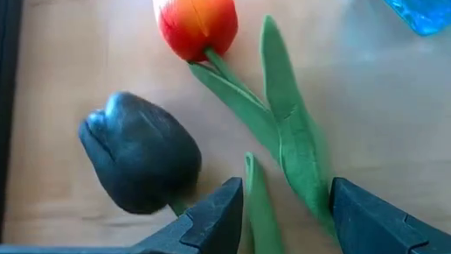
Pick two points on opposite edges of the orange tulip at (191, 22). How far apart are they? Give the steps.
True span: about 3.2 cm
Opposite edges: (157, 22), (237, 22)
Apparent span = 237 - 157 = 80 px
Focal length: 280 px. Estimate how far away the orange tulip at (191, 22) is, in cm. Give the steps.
Depth = focal length * true span / apparent span = 280 * 3.2 / 80 = 11.2 cm
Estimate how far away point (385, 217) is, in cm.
7.3
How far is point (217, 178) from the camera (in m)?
0.12
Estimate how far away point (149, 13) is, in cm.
14.2
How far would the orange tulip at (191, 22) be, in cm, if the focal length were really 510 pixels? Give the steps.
Depth = focal length * true span / apparent span = 510 * 3.2 / 80 = 20.4 cm
